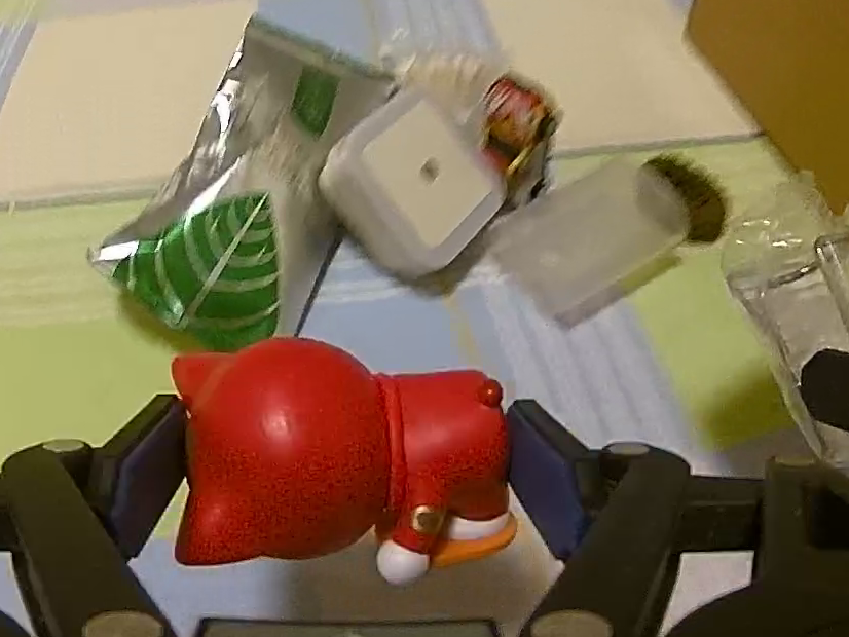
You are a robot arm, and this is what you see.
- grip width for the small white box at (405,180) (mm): 65
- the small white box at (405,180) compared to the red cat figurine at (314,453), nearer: red cat figurine
